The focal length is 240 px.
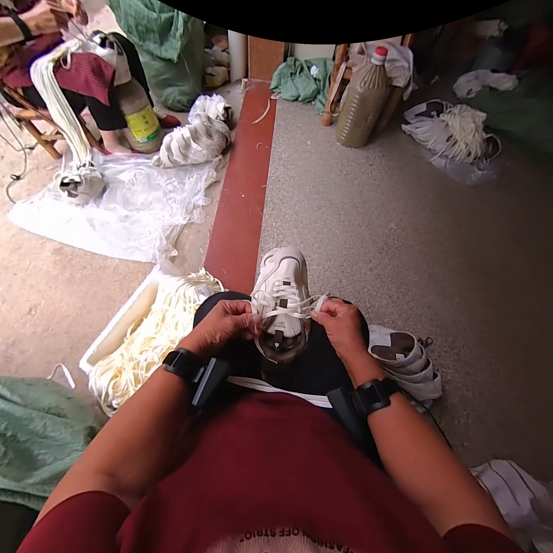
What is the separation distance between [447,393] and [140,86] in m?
1.80

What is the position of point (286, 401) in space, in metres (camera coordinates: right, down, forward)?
(0.016, 0.202, 0.392)

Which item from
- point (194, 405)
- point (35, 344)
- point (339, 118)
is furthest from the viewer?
point (339, 118)

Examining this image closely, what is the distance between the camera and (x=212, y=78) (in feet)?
5.35

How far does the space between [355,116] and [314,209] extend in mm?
559

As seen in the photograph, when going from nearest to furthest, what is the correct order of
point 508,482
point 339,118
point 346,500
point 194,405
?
point 346,500, point 194,405, point 508,482, point 339,118

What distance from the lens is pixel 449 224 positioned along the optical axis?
3.995 ft

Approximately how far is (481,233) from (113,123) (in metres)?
1.83

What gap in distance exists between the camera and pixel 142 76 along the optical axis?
1.16 metres

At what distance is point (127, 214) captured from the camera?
3.540 ft

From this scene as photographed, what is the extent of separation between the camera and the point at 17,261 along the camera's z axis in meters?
1.03

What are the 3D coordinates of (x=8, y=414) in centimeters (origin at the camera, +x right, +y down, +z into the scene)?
(-54.9, 28.2, 49.7)

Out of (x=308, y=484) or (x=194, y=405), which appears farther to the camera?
(x=194, y=405)

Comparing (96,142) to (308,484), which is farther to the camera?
(96,142)

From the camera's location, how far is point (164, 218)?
110.9 cm

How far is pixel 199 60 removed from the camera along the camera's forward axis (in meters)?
1.52

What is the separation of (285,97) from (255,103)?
0.20m

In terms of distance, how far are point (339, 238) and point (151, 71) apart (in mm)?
1382

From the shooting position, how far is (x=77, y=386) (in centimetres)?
80.3

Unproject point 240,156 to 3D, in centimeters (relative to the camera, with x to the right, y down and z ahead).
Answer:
(-18.8, -63.5, 128.4)

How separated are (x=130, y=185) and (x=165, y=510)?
1.34 m

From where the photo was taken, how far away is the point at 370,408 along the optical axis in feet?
1.14

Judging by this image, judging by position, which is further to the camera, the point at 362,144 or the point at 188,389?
the point at 362,144
